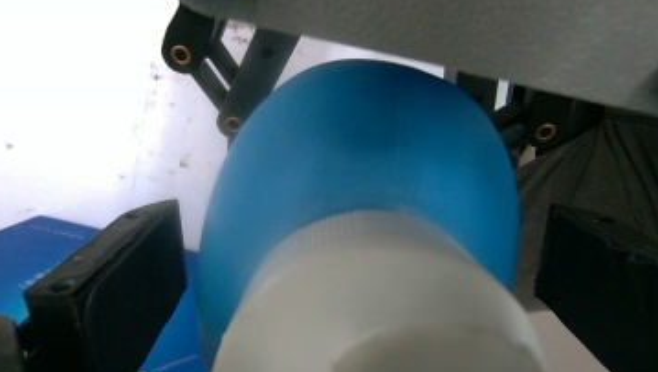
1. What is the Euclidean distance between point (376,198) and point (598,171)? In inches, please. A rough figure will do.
19
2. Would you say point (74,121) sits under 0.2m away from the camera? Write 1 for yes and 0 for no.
0
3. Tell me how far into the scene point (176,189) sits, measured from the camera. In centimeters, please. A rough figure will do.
35
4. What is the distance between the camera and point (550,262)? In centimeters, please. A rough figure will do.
9
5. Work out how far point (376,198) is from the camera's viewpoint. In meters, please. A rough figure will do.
0.07
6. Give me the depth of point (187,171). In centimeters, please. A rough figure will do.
35
